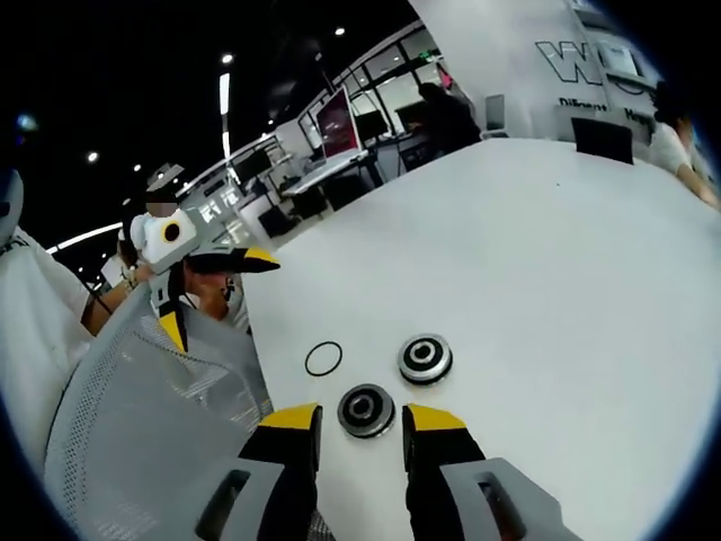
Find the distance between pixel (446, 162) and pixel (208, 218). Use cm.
510.7 cm

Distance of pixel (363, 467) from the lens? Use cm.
13.5 cm

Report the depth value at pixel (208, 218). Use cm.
416.1 cm

